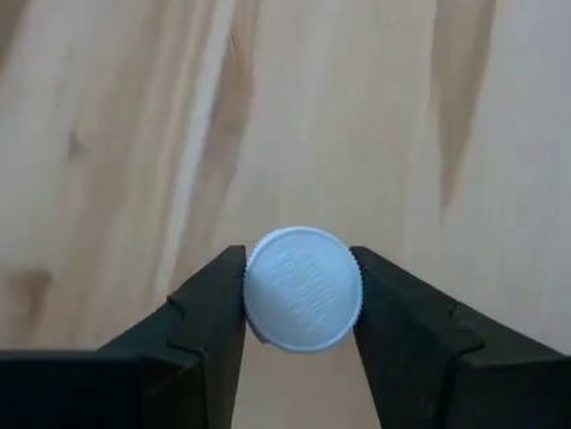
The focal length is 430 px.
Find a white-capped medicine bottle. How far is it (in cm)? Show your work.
Position in the image: (300, 291)
Edges: (302, 227), (302, 352)
Size in pixels = 352 - 227 = 125 px
Actual size: about 2.6 cm
Distance = focal length * actual size / size in pixels = 430 * 2.6 / 125 = 8.9 cm
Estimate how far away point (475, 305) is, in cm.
17.5
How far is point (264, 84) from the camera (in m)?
0.188
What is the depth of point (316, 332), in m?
0.091
